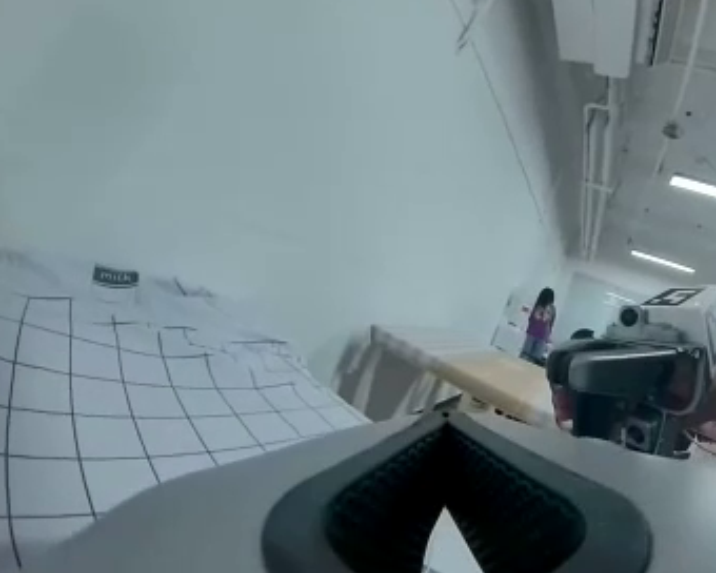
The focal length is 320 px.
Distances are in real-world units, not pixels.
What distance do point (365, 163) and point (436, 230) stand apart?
26.51 inches

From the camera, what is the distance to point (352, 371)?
1382mm

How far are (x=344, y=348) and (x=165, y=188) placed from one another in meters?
0.938

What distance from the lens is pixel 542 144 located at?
2525mm

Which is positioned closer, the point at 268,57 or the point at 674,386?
the point at 674,386

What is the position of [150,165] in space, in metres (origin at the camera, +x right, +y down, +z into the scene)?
(-0.486, -0.261, 0.675)

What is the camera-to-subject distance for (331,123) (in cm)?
97.5

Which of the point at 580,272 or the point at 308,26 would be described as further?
the point at 580,272

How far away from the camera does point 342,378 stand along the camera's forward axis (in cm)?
146.3

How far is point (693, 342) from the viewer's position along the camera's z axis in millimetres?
167

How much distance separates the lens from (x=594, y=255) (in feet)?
18.117

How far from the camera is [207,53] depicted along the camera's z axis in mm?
649

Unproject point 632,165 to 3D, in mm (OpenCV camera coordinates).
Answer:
(3987, -1785, 3362)

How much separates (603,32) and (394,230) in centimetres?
197.6

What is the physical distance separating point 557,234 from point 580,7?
11.762ft

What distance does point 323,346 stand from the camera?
1307 millimetres

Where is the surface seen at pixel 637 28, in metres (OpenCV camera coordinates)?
(1.691, -1.678, 1.139)

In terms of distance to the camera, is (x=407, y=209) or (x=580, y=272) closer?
(x=407, y=209)

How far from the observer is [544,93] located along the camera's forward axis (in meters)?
2.206

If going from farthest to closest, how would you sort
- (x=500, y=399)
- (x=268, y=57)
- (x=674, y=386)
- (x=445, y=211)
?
(x=445, y=211) > (x=500, y=399) > (x=268, y=57) > (x=674, y=386)

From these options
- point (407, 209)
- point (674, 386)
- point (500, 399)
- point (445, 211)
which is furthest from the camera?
point (445, 211)

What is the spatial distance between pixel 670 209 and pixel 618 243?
129.5cm

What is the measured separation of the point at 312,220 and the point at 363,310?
516 millimetres
